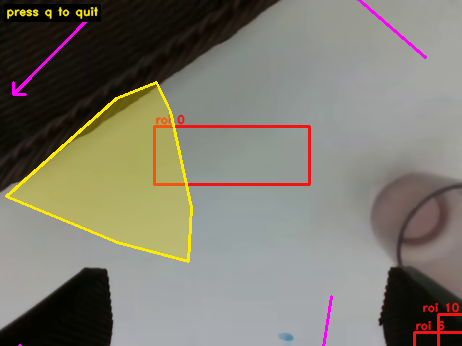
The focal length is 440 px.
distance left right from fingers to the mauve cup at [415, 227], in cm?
12.5 centimeters right
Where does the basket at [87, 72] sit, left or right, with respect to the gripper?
left
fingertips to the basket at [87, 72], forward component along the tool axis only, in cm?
22.3 centimeters
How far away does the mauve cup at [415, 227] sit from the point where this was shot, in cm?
31.4 centimeters
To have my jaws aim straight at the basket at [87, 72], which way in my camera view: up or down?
up
